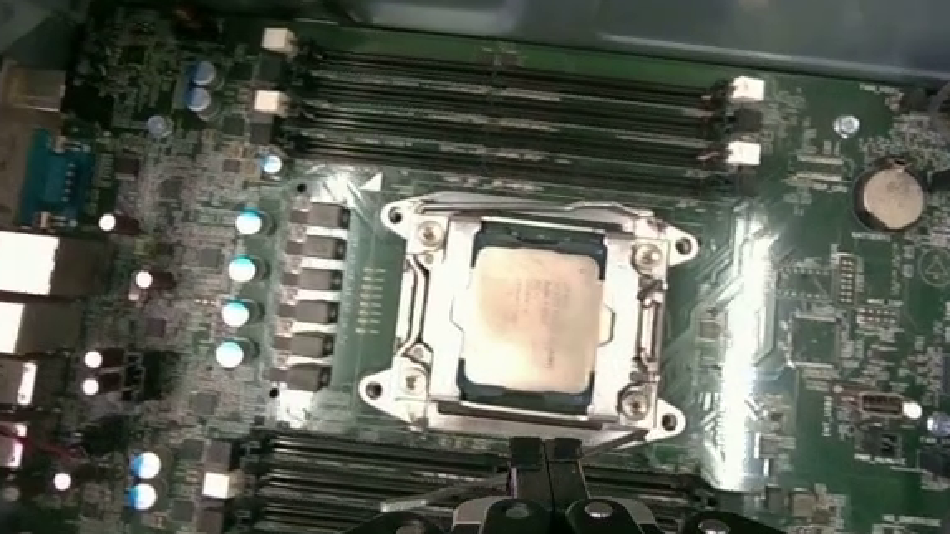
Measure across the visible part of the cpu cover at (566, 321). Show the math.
Physical size ≈ 8.3 cm
Edges: (398, 307), (662, 329)
Size in pixels = √((662 - 398)² + (329 - 307)²) = 265 px
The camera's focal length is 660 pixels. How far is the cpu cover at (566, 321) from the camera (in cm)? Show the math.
Depth = focal length × physical size / size in pixels = 660 × 8.3 / 265 = 20.7 cm
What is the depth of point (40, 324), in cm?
19.0
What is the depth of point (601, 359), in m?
0.203
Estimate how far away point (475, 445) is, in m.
0.206
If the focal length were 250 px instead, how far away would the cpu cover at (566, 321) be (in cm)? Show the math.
Depth = focal length × physical size / size in pixels = 250 × 8.3 / 265 = 7.8 cm
